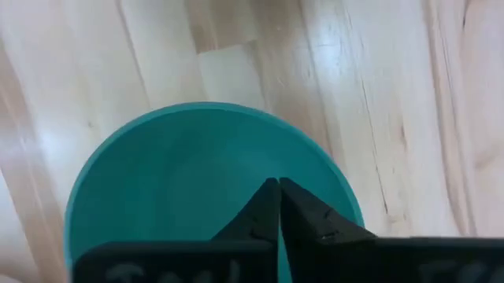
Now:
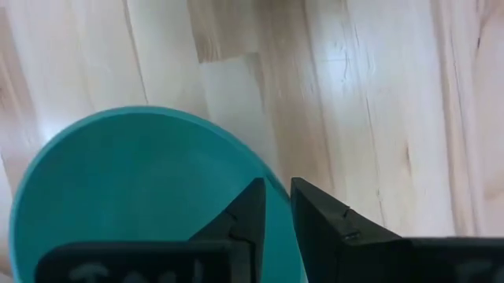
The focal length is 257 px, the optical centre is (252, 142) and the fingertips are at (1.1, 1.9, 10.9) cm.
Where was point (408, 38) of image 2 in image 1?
[398, 19]
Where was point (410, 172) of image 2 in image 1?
[406, 149]
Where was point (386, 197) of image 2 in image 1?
[384, 173]
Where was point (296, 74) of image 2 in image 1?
[293, 60]
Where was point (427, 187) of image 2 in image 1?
[422, 163]
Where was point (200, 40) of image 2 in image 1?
[196, 32]
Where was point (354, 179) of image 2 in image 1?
[354, 158]
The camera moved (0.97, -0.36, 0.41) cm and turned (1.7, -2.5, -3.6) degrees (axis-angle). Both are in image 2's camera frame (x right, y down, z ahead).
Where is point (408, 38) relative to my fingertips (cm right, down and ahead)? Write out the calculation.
Same point in image 1: (398, 19)
Lens distortion: small
Without the rotation = (398, 19) rotated by (-1.7, 2.5, 3.6) degrees = (419, 35)
Shift in x = 419 − 408 = 11 px
Pixels from centre = 419 − 252 = 167 px
Depth = (focal length × move right − pixels from centre × move ahead) / shift = (257 × 0.97 − 167 × 0.41) / 11 = (249.29 − 68.47) / 11 = 180.82 / 11 = 16.4 cm
Right of the camera ≈ 10.1 cm
Down from the camera ≈ -6.8 cm
From the fingertips = (right, down, depth) − fingertips = (10.1, -6.8, 16.4) − (1.1, 1.9, 10.9) = (9.0, -8.7, 5.5) cm
Would the fingertips close on that exact spot? no
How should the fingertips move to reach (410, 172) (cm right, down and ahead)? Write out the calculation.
Same point in image 1: (406, 149)
Lens distortion: small
Without the rotation = (406, 149) rotated by (-1.7, 2.5, 3.6) degrees = (421, 167)
Shift in x = 421 − 410 = 11 px
Pixels from centre = 421 − 252 = 169 px
Depth = (focal length × move right − pixels from centre × move ahead) / shift = (257 × 0.97 − 169 × 0.41) / 11 = (249.29 − 69.29) / 11 = 180 / 11 = 16.4 cm
Right of the camera = (x − centre x) × depth / focal length = (410 − 252) × 16.4 / 257 = 10.1 cm
Down from the camera = (y − centre y) × depth / focal length = (172 − 142) × 16.4 / 257 = 1.9 cm
From the fingertips = (right, down, depth) − fingertips = (10.1, 1.9, 16.4) − (1.1, 1.9, 10.9) = (9.0, 0.0, 5.5) cm
Would the fingertips close on that exact spot? no
